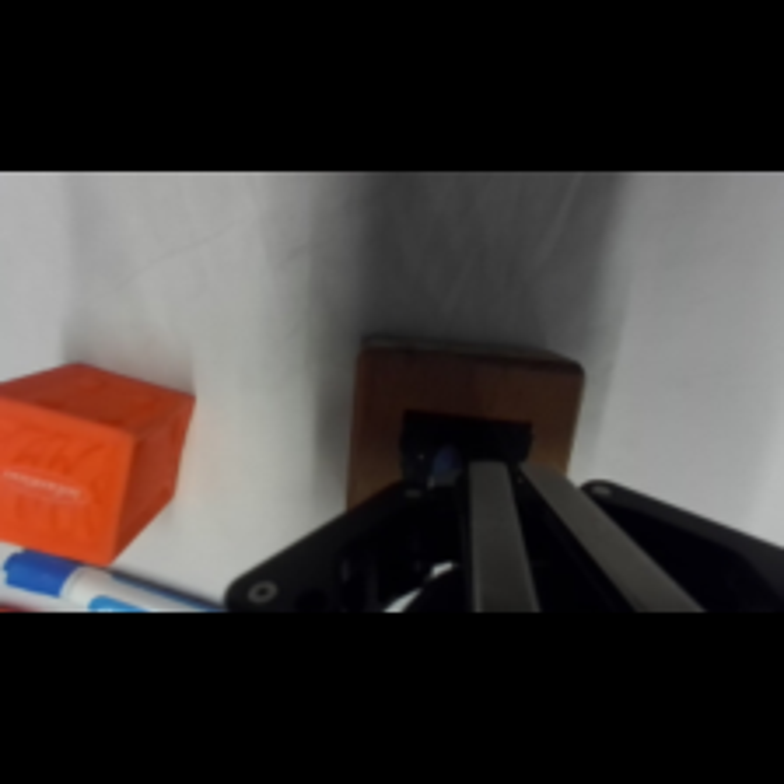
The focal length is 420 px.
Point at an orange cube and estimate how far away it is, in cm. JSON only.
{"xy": [89, 456], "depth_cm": 15.0}
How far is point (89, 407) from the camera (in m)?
0.157
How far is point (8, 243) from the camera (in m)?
0.178
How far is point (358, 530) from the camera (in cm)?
9.8
